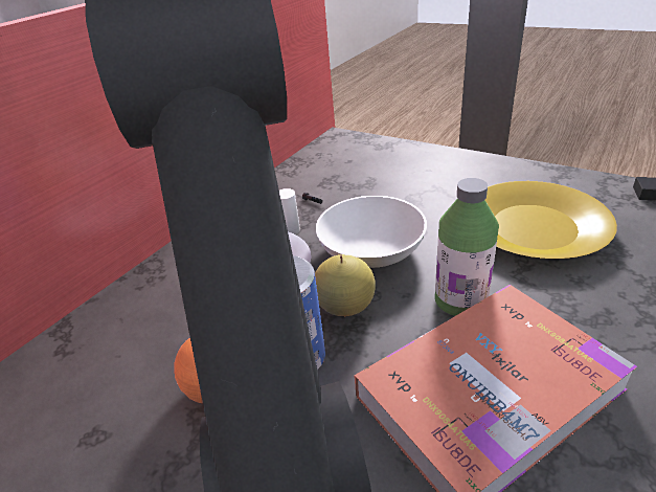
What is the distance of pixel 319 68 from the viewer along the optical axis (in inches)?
37.70

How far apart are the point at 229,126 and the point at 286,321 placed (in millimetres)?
97

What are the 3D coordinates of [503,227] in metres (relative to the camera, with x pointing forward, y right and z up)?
(0.691, 0.251, 0.026)

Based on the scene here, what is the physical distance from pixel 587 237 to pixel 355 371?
1.230ft

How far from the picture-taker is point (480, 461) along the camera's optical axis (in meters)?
0.39

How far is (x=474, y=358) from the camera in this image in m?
0.47

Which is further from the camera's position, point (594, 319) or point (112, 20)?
point (594, 319)

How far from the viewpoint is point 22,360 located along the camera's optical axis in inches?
22.38

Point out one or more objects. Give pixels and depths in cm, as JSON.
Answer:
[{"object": "plate", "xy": [549, 220], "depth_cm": 69.5}, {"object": "bottle", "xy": [466, 249], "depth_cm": 50.6}, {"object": "book", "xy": [491, 393], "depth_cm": 43.7}, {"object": "cylinder", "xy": [290, 210], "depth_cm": 70.4}]

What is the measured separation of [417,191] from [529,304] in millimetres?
326

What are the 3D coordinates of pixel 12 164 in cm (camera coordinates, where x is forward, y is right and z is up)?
(52.5, -34.4, 8.8)

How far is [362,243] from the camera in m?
0.69

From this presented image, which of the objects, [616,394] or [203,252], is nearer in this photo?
[203,252]

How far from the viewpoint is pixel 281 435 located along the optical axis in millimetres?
224

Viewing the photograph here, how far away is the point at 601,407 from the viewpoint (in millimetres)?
451

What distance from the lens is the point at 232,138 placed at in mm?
228

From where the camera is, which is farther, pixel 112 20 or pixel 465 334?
pixel 465 334

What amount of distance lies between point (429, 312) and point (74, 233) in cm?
45.1
